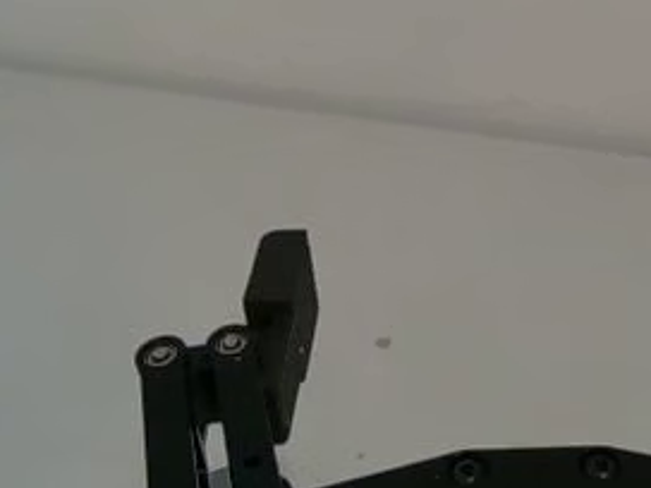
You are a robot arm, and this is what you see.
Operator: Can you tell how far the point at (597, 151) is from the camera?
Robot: 45.4 cm
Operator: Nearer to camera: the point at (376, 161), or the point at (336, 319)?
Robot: the point at (336, 319)
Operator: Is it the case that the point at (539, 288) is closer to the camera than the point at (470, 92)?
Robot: yes
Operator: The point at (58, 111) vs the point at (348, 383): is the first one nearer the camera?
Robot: no
